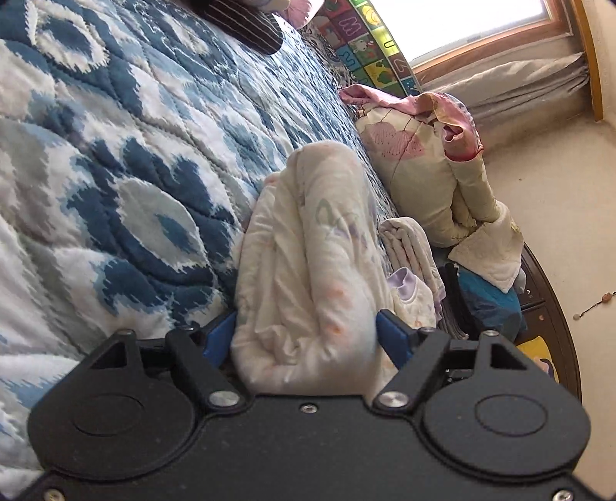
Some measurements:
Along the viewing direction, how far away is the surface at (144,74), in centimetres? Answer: Along the camera's viewing axis, the surface at (144,74) is 13.8 centimetres out.
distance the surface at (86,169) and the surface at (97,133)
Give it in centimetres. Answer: The vector from the surface at (86,169) to the surface at (97,133) has a length of 2.3 centimetres.
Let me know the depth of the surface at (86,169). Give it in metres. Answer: The camera sees the surface at (86,169) at a depth of 0.091 metres.
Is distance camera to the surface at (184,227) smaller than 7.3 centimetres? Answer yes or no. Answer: No
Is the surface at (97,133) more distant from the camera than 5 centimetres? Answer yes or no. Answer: Yes
